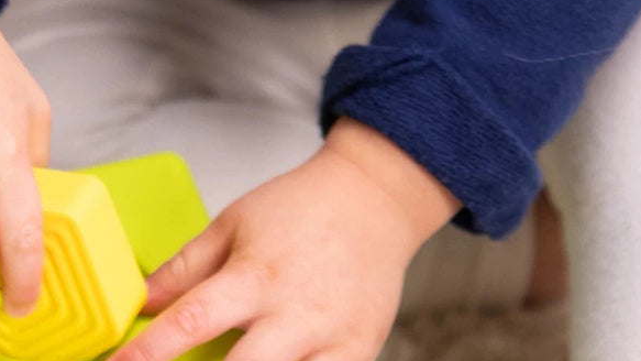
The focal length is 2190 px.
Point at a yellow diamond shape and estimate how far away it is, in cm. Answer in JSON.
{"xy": [67, 282], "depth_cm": 61.2}
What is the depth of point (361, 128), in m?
0.664
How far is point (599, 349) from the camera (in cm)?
67.7
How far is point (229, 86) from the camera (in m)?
0.846
